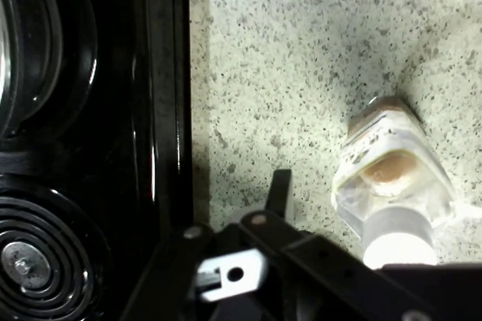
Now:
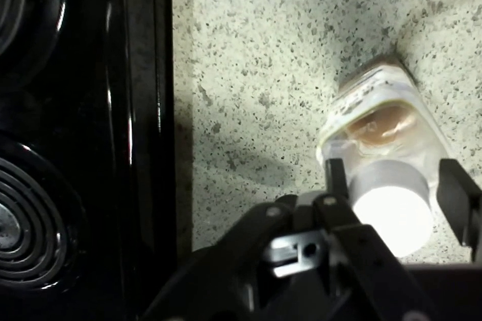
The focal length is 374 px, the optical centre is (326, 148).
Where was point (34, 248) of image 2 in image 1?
[63, 287]
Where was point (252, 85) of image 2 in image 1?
[264, 128]
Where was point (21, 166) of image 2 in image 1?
[53, 210]
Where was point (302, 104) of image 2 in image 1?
[311, 144]
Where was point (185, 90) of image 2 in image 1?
[202, 135]
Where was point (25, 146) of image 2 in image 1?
[54, 191]
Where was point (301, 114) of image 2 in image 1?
[310, 154]
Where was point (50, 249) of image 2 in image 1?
[77, 287]
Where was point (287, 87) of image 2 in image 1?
[297, 129]
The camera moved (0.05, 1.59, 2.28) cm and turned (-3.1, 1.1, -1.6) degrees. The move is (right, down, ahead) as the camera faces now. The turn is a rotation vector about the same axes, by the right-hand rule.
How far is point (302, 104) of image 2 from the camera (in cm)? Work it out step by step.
Match in image 1: (311, 144)
Lens distortion: small
Without the rotation = (311, 144) rotated by (3.1, -1.1, 1.6) degrees = (304, 123)
Parallax in y = 123 − 104 = 19 px
Pixels from centre = 123 − 148 = -25 px
Depth = (focal length × move down − pixels from centre × move ahead) / parallax = (374 × 1.59 − (-25) × 2.28) / 19 = (594.66 − (-57)) / 19 = 651.66 / 19 = 34.3 cm
